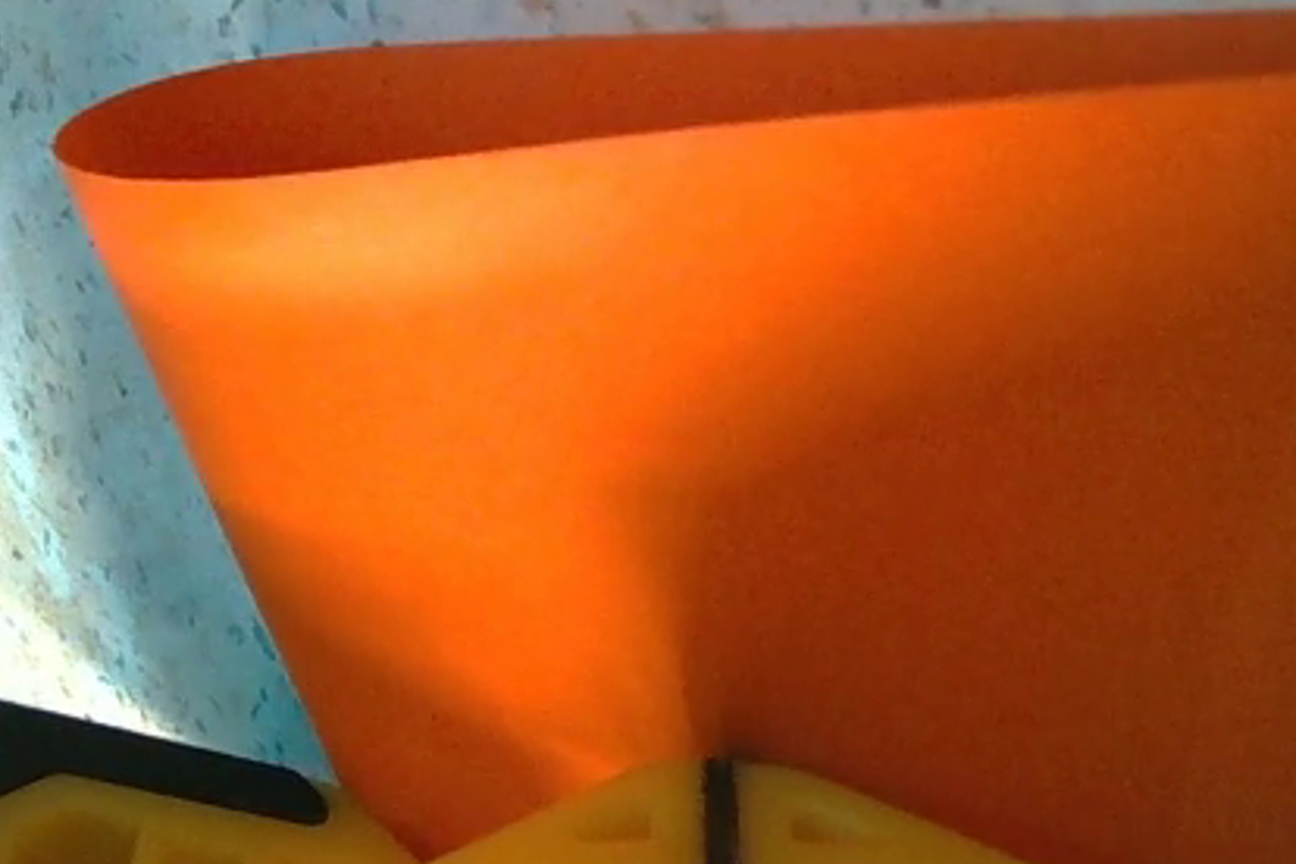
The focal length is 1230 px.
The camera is 6.2 cm above the floor.
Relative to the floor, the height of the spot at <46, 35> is 0.0 cm.
